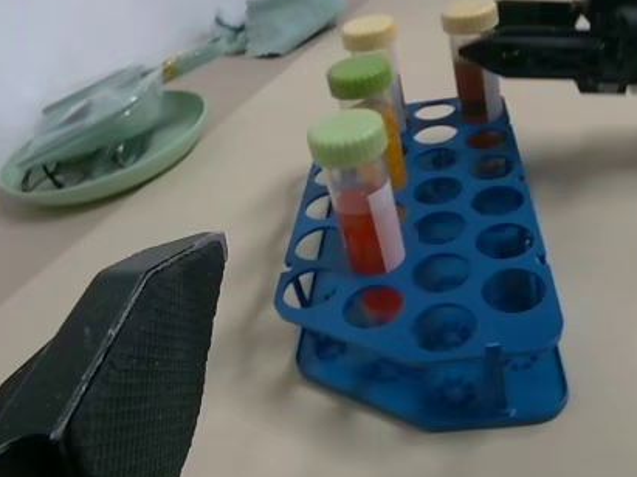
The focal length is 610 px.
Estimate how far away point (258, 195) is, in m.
0.47
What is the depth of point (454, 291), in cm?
27.0
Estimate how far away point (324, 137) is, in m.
0.26
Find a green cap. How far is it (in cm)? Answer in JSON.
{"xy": [344, 140], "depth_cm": 25.2}
